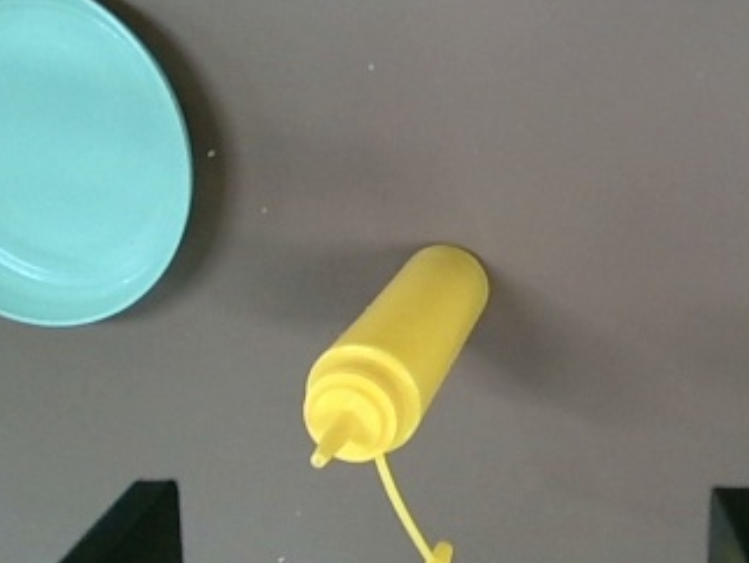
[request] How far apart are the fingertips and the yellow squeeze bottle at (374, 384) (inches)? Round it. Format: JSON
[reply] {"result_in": 7}
